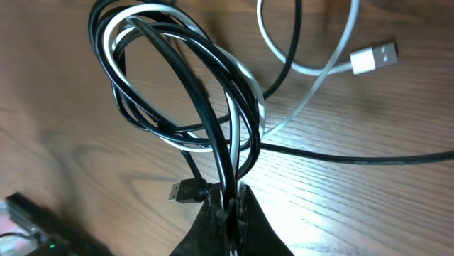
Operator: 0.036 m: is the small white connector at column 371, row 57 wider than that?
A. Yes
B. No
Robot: B
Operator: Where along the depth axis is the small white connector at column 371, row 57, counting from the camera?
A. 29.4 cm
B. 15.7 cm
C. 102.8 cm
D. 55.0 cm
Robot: B
